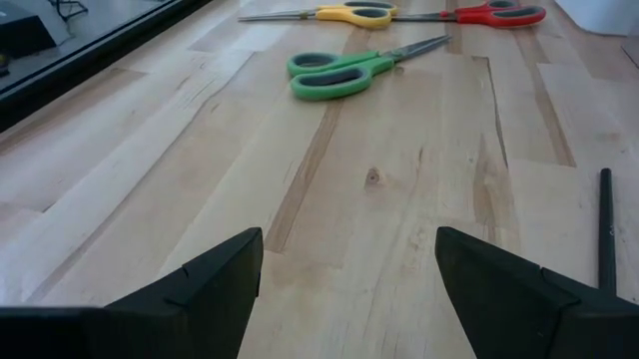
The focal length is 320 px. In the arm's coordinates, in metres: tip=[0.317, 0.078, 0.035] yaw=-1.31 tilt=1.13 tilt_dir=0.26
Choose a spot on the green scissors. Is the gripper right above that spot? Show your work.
Green scissors: at (350, 73)
Where the gripper would land: (346, 307)
Offset right in the picture ≈ 0.014 m
Offset up in the picture ≈ 0.204 m
Picture right, in the arm's axes = (cos(yaw), sin(yaw)) = (cos(-1.31), sin(-1.31)) = (0.258, -0.966)
Picture up, in the arm's axes = (-sin(yaw), cos(yaw)) = (0.966, 0.258)
Move = offset right * picture right + offset up * picture up = 0.014 * (0.258, -0.966) + 0.204 * (0.966, 0.258) = (0.201, 0.039) m
New position = tip + move = (0.317, 0.078) + (0.201, 0.039) = (0.518, 0.117) m
Distance to move = sqrt(0.201^2 + 0.039^2) = 0.205 m
Lined up (within 0.02 m)? 0.205 >= 0.02, so no
